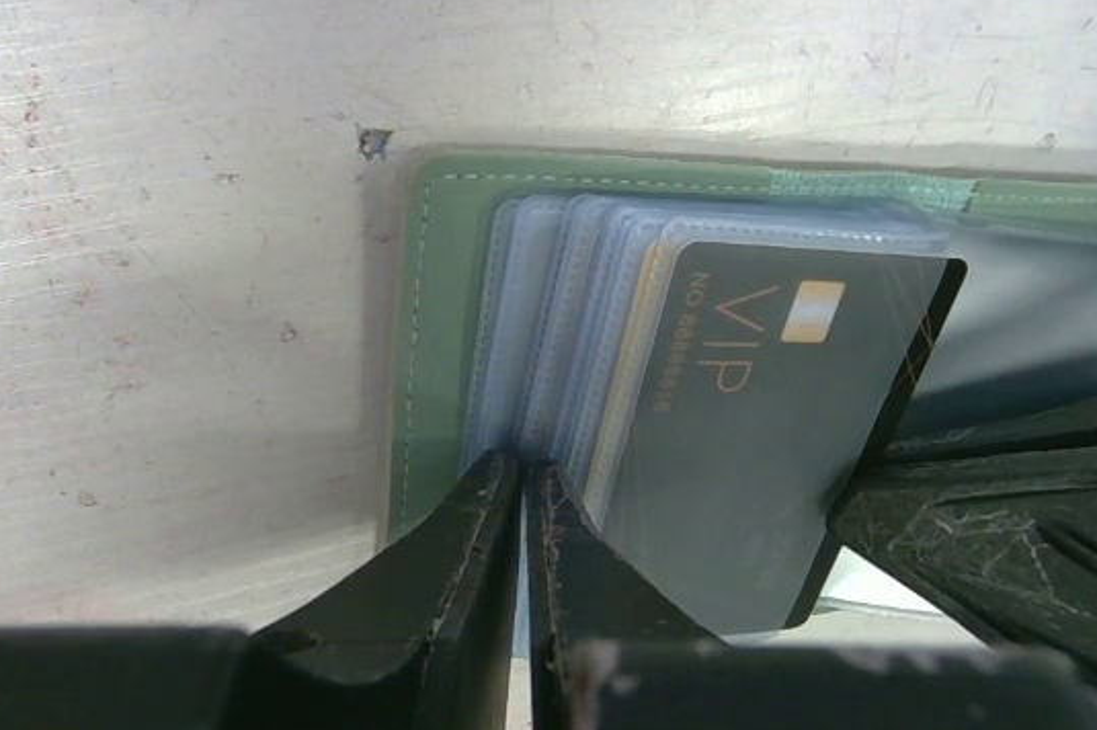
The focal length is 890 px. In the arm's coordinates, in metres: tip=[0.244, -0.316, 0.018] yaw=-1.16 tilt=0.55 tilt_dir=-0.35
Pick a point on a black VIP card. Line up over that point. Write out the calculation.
Black VIP card: at (800, 329)
Where the gripper would land: (499, 441)
Error right in the image ≈ 0.047 m
Error up in the image ≈ 0.022 m
Image right, in the arm's axes = (cos(yaw), sin(yaw)) = (cos(-1.16), sin(-1.16)) = (0.399, -0.917)
Image up, in the arm's axes = (-sin(yaw), cos(yaw)) = (0.917, 0.399)
Move = error right × image right + error up × image up = 0.047 × (0.399, -0.917) + 0.022 × (0.917, 0.399) = (0.039, -0.034) m
Goal = tip + move = (0.244, -0.316) + (0.039, -0.034) = (0.283, -0.350) m
Distance to move = √(0.039² + (-0.034)²) = 0.052 m
Already lined up (within 0.02 m)? 0.052 ≥ 0.02, so no
